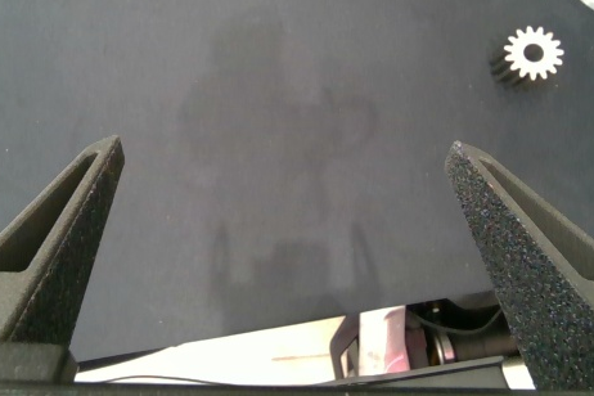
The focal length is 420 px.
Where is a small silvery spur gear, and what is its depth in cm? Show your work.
Pixel: (529, 59)
Endpoints: (523, 31), (530, 80)
Size in pixels = sqrt((530 - 523)**2 + (80 - 31)**2) = 49 px
True size ~ 4.0 cm
Depth = focal length * true size / size in pixels = 420 * 4.0 / 49 = 34.3 cm
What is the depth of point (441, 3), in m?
0.353
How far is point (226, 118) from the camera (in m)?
0.356
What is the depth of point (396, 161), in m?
0.340
